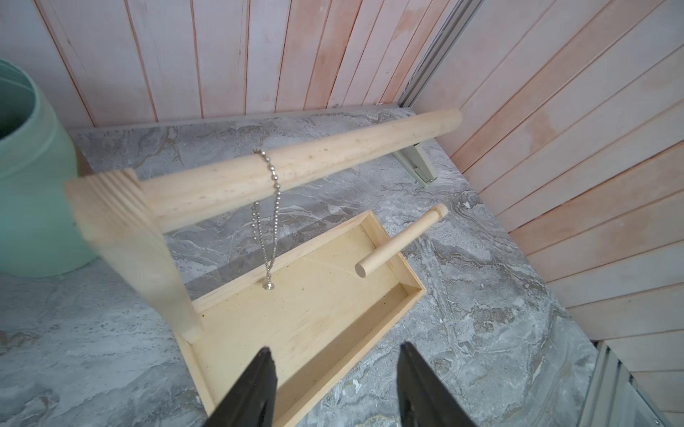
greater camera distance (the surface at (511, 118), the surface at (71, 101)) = the surface at (511, 118)
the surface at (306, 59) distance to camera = 0.442 m
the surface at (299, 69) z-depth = 0.448 m
